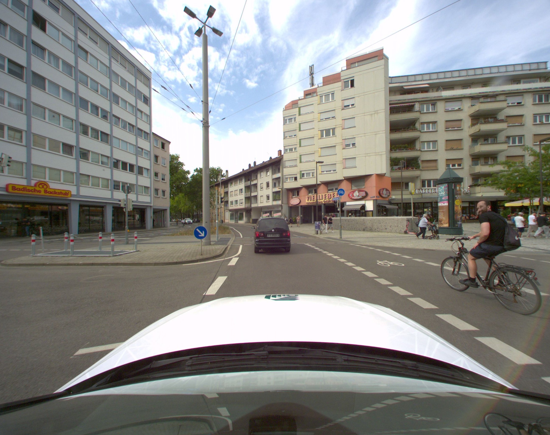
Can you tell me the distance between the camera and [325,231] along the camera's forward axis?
67.4ft

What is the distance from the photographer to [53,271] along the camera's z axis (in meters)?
7.27

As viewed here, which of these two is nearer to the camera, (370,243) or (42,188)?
(370,243)

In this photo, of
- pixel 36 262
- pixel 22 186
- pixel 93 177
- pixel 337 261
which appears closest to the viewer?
pixel 337 261

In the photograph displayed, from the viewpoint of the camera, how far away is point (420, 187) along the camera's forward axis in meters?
29.9

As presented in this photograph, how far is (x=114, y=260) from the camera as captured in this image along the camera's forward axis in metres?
8.32

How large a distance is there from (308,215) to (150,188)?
2862 cm

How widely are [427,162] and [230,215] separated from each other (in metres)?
48.3

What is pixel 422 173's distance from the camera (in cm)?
2990

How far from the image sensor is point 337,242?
48.3 ft

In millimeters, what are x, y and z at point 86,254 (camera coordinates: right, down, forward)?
(-9096, 1786, 9720)

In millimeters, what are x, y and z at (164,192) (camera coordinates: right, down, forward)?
(-20367, -4197, 36817)

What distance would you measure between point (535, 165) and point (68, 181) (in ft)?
143

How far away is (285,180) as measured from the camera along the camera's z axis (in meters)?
39.4

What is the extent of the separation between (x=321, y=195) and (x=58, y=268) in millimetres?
31235

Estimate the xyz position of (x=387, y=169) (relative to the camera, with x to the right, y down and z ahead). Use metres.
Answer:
(15.38, -6.53, 29.15)

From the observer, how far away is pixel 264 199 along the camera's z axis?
46.1 meters

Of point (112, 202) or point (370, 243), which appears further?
point (112, 202)

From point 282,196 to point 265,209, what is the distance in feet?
20.7

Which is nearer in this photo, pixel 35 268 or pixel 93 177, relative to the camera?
pixel 35 268

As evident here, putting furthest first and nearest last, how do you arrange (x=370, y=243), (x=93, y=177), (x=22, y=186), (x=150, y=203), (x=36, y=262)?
(x=150, y=203)
(x=93, y=177)
(x=22, y=186)
(x=370, y=243)
(x=36, y=262)

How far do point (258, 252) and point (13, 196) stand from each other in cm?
2360

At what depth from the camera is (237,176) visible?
55.0 meters
